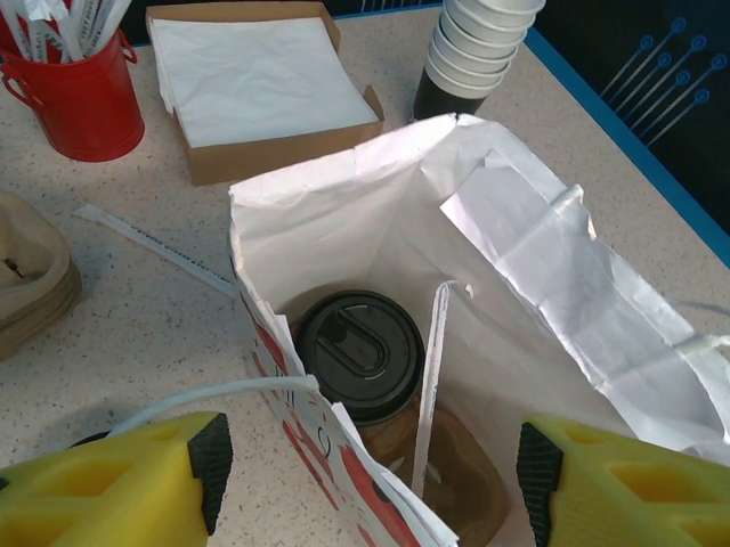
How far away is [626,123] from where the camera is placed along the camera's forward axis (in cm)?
68.8

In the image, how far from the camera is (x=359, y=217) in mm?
242

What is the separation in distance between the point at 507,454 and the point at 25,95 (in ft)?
1.59

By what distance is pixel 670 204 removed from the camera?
0.62 metres

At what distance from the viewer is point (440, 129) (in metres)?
0.20

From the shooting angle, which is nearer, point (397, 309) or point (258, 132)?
point (397, 309)

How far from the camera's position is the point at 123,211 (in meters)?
0.42

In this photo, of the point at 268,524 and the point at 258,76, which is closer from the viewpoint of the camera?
the point at 268,524

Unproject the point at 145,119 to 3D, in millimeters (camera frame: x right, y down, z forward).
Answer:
(-239, -168, 480)

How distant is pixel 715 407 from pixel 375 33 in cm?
63.1

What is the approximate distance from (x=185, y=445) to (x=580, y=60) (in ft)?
2.74

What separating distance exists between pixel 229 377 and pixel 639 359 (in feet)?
0.99

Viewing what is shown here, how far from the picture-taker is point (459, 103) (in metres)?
0.48

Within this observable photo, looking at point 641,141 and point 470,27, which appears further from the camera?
point 641,141

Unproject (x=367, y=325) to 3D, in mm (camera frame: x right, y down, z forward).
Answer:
(2, 34, 291)

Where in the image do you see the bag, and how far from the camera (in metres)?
(342, 217), 0.227 metres

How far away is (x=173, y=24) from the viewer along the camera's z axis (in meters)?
0.48

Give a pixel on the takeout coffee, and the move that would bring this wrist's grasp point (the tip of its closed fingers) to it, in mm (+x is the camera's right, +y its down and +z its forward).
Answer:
[359, 347], offset (-5, 13, 191)

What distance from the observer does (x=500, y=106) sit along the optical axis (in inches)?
24.72
